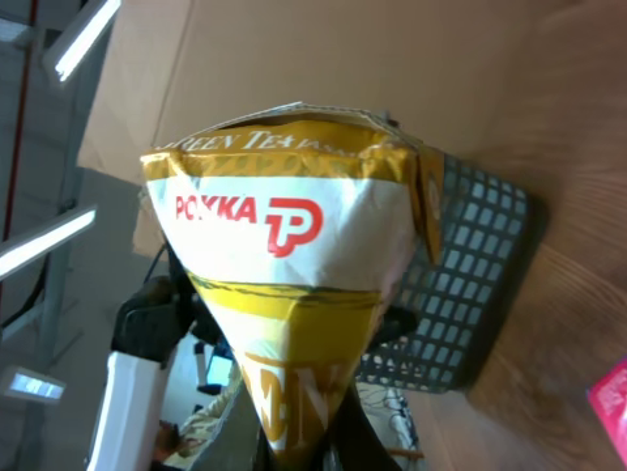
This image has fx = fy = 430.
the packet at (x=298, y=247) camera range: 2.5 inches.
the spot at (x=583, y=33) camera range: 27.4 inches.
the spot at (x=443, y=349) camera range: 25.1 inches.
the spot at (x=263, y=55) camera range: 35.5 inches.
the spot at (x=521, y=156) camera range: 29.9 inches.
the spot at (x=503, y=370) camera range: 24.2 inches.
